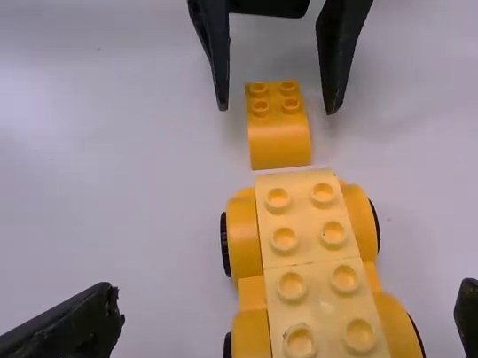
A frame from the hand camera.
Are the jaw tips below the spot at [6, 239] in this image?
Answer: Yes.
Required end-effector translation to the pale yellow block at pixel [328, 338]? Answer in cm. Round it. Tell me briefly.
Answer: 1 centimeter right, 1 centimeter down and 0 centimeters back.
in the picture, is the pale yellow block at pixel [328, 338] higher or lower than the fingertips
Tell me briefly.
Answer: In the picture, the pale yellow block at pixel [328, 338] appears lower than the fingertips.
